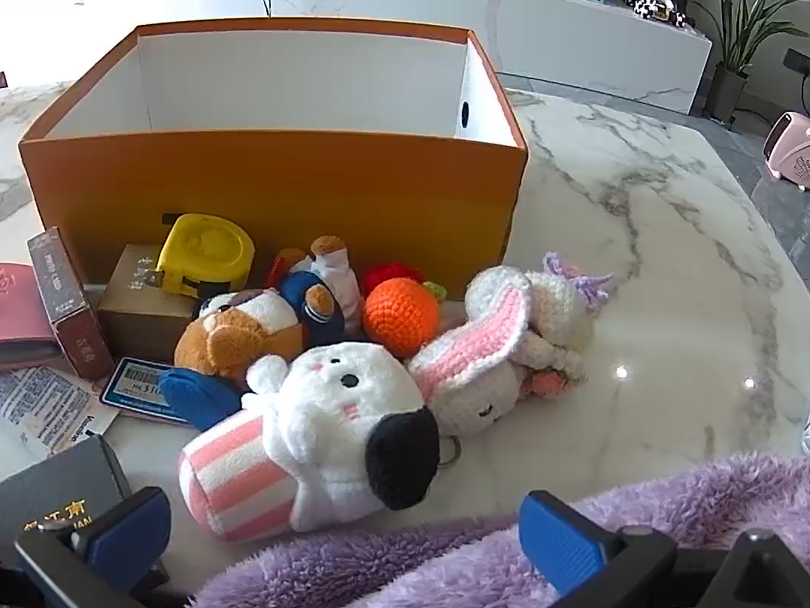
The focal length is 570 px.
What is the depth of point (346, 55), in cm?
43.1
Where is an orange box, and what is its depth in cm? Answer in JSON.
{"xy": [375, 133], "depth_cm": 27.2}
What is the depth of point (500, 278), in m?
0.278
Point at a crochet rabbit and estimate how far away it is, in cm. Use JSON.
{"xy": [467, 378], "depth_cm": 25.4}
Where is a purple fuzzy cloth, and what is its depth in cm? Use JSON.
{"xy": [467, 585], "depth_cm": 17.4}
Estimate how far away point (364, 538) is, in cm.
22.7
